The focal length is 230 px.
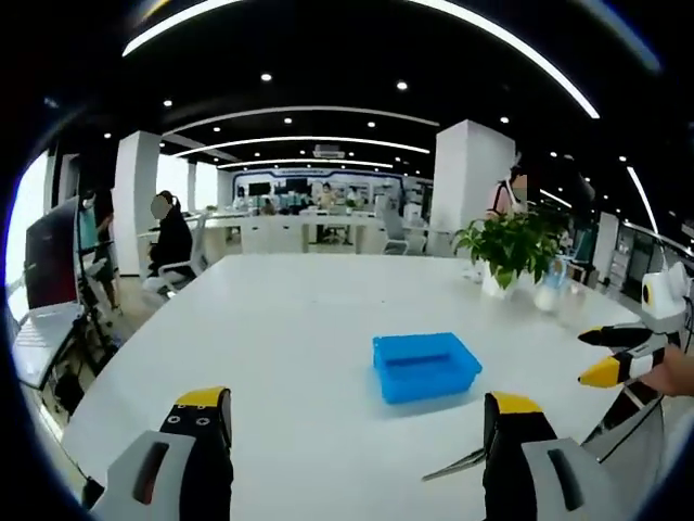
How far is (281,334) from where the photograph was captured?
47.4 cm

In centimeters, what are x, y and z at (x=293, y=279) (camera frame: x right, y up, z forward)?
(-23.5, 1.0, 79.2)

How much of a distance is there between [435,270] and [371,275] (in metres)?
0.327

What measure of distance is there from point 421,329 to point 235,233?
4.475 meters

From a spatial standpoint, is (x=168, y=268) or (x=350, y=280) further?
(x=168, y=268)

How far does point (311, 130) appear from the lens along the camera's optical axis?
154.94 inches

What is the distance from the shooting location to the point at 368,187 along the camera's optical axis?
4.977m

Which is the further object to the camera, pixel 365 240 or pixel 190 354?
pixel 365 240

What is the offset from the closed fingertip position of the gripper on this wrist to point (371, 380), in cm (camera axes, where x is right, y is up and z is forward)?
(1.7, -11.1, 25.3)

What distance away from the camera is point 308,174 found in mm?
4943

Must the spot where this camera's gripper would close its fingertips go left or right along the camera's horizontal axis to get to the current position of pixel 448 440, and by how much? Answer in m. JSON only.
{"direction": "right", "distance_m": 0.121}

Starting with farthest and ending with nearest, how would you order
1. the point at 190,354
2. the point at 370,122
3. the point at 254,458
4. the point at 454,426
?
the point at 370,122 > the point at 190,354 > the point at 454,426 > the point at 254,458

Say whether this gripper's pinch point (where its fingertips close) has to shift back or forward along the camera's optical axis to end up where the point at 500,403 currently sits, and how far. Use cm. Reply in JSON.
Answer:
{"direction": "back", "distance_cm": 3.6}

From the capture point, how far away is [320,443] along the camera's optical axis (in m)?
0.243

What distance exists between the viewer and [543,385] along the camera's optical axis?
31.8 cm

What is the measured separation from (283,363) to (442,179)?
12.489 feet

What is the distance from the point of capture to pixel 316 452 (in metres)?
0.229

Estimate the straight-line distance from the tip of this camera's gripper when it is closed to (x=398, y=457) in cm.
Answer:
20.5

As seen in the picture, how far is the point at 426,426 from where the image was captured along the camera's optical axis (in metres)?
0.275

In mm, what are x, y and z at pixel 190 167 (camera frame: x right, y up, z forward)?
(-4154, 2815, 3943)

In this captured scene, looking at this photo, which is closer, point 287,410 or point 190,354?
point 287,410

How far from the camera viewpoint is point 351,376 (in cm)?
37.6

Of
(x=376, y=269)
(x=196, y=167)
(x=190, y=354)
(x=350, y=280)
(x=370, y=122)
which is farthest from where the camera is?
(x=196, y=167)

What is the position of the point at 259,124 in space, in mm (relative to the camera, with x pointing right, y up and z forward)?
(-1919, 3041, 3320)

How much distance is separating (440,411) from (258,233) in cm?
272.1

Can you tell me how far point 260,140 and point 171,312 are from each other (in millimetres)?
4838

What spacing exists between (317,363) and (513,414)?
14.76 inches
